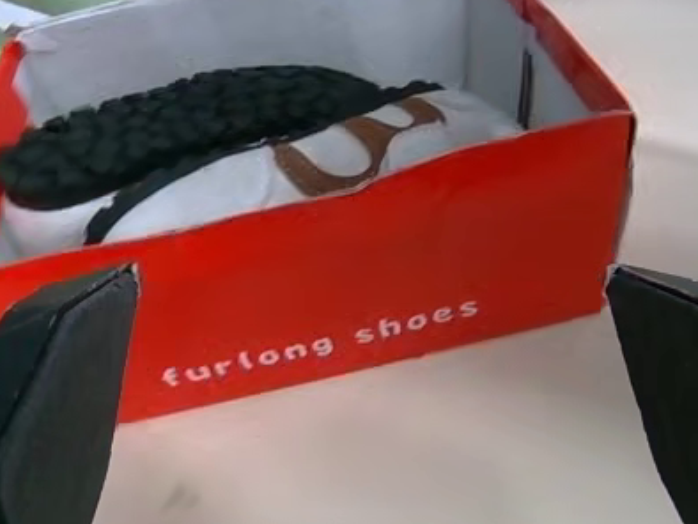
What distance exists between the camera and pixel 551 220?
206 mm

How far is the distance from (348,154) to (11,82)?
0.15m

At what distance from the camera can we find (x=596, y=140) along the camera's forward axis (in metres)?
0.19

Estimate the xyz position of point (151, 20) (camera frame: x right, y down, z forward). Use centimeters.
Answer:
(-8.6, -10.6, 30.0)

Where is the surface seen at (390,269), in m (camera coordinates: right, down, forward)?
(0.012, 0.002, 0.209)

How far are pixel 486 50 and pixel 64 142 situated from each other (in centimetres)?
17.3

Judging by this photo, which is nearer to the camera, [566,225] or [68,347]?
[68,347]

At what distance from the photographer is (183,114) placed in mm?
264

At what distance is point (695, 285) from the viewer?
89 millimetres

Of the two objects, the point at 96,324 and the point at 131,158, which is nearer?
the point at 96,324

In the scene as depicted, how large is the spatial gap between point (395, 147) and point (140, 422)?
0.423 ft

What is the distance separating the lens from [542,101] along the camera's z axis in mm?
249

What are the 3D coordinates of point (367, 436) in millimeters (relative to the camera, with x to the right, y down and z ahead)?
(6, 55, 222)

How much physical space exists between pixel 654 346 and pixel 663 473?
0.054ft

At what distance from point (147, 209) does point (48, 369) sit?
156 mm

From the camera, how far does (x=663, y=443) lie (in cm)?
9.1

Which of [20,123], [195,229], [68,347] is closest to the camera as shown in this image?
[68,347]

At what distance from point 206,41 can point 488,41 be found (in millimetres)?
123

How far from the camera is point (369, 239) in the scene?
19.9 cm

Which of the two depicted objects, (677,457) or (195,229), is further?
(195,229)

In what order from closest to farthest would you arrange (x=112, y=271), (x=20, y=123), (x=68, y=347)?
1. (x=68, y=347)
2. (x=112, y=271)
3. (x=20, y=123)

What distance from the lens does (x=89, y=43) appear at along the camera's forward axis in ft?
0.98

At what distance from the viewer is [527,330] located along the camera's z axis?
24.1 cm
